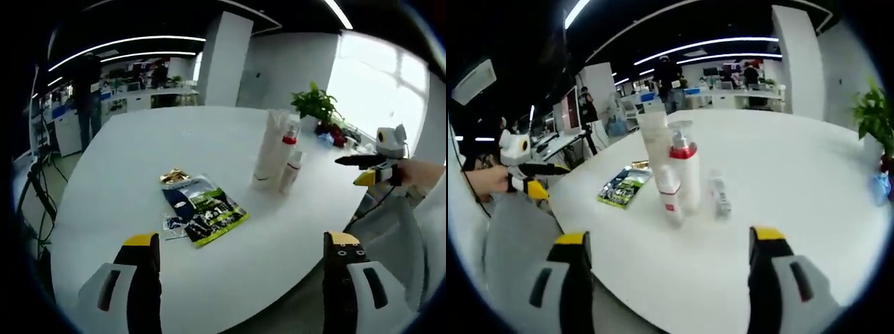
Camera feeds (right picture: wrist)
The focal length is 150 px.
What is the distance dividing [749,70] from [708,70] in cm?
183.2

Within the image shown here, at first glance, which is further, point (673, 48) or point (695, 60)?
point (695, 60)

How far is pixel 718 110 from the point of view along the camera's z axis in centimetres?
98.6

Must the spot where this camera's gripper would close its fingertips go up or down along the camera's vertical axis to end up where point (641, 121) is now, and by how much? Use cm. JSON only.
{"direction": "up", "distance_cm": 13.0}

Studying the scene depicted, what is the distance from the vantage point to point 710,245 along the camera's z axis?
0.201 m

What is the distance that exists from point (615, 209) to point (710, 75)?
5.371 metres

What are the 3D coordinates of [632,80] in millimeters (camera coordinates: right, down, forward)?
(-1352, -3111, 4514)

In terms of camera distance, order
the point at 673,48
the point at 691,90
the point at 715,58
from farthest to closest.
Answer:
the point at 715,58, the point at 673,48, the point at 691,90

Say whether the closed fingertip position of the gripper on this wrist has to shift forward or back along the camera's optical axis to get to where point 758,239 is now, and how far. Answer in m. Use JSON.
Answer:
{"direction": "back", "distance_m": 0.059}

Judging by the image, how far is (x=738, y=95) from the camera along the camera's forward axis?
195.2 cm

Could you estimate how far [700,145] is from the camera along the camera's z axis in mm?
518

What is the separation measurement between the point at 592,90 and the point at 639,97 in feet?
6.260

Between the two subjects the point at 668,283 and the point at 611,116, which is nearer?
the point at 668,283

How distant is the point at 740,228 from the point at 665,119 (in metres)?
0.217

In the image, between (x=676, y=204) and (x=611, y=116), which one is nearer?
(x=676, y=204)

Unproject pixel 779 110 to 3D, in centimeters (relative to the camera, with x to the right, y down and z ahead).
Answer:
(214.7, -108.5, 211.7)

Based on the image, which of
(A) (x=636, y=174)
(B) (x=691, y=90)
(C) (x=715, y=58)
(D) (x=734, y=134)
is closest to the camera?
(A) (x=636, y=174)

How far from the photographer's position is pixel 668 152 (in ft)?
0.767

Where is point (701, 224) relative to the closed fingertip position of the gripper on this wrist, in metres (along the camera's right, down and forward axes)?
(0.046, 0.048, 0.113)

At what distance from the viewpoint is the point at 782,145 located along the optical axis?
40.4cm

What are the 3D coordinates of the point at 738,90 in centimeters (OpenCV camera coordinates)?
(141.7, -154.8, 246.6)

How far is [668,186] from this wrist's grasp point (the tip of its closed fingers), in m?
0.084

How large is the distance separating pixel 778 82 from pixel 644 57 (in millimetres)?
4658

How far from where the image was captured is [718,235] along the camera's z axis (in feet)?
0.698

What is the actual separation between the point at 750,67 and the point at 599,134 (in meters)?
3.926

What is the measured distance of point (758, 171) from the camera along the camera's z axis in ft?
1.059

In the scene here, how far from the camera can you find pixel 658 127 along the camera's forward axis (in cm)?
22.0
